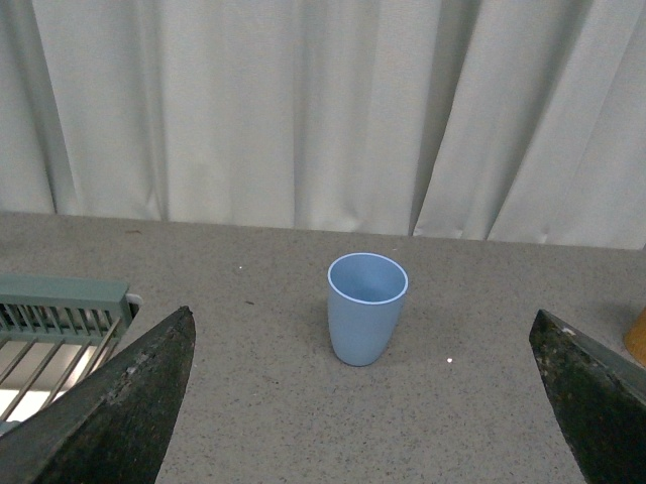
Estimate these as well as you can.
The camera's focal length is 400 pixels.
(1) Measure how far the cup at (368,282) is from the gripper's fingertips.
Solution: 340 millimeters in a straight line.
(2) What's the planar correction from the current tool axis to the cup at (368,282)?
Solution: The gripper should go 41 millimeters right and 185 millimeters down.
